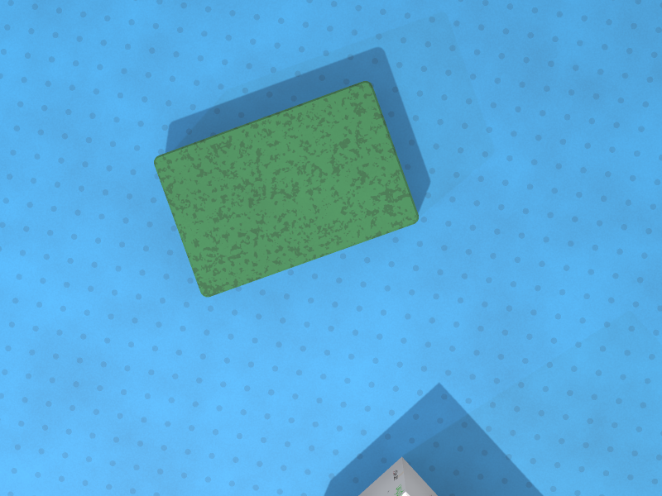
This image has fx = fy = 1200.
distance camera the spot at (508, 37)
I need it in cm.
59.2 cm
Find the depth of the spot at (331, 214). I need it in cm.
57.1 cm
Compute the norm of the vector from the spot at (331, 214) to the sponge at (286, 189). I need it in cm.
2.4 cm
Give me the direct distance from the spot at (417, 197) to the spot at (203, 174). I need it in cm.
10.7 cm
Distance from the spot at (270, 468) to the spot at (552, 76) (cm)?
24.2 cm
